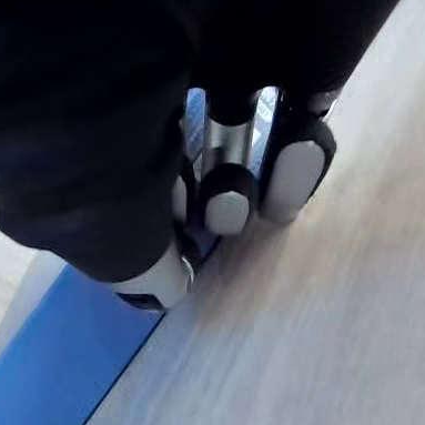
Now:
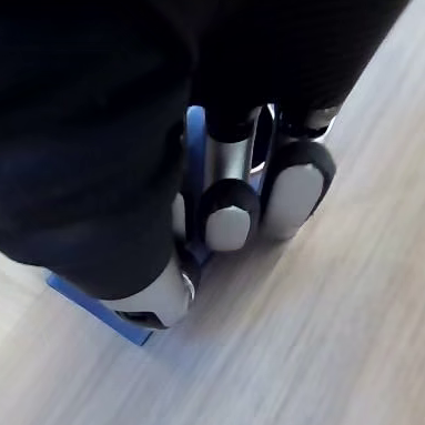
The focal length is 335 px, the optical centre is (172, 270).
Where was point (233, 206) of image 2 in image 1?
moved
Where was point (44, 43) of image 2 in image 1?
on the gripper
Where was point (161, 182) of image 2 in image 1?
on the gripper
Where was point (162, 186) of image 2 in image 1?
on the gripper
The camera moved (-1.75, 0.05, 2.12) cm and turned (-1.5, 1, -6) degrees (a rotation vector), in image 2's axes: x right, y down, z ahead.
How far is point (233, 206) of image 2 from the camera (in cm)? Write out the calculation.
Match in image 1: it moved, so can't triangulate
Depth by eye ≈ 10.2 cm
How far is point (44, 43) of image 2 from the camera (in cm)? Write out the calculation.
Match in image 1: it moves with the camera, so can't triangulate
Depth by eye ≈ 3.9 cm
